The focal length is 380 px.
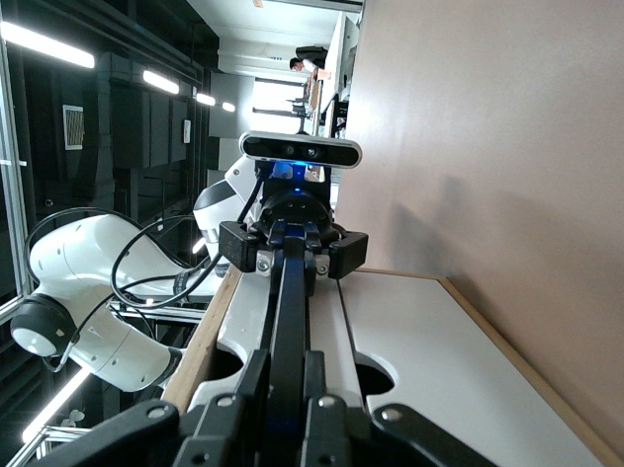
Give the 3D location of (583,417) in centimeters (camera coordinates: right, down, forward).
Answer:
(13.8, 9.3, 19.1)

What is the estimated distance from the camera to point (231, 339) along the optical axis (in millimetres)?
220

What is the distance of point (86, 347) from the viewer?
0.658m

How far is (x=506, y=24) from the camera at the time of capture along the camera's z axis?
0.309m

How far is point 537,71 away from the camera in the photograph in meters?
0.261

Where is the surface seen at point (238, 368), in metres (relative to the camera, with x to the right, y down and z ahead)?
(-0.042, 0.078, 0.220)

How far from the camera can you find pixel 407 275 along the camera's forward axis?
36.5cm

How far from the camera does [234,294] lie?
27.5 cm

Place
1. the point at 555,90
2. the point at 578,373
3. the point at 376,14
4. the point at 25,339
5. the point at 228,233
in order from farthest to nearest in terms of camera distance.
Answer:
the point at 376,14 → the point at 25,339 → the point at 228,233 → the point at 555,90 → the point at 578,373

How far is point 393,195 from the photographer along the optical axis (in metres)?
0.614

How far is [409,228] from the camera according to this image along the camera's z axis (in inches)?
19.99

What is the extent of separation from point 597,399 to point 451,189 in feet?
0.784

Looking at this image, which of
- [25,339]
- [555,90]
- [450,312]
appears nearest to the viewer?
[555,90]

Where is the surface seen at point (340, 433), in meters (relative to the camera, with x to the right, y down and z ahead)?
(0.008, 0.053, 0.101)

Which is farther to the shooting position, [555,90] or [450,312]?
[450,312]

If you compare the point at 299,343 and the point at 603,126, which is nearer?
the point at 299,343

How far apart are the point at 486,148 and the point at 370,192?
19.01 inches

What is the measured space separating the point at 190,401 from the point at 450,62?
422mm

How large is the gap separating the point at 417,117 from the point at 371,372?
1.326 feet

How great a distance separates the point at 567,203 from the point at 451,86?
0.788 ft

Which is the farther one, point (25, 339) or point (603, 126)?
point (25, 339)

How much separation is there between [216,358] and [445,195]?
0.953 ft

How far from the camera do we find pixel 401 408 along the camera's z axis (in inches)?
4.38
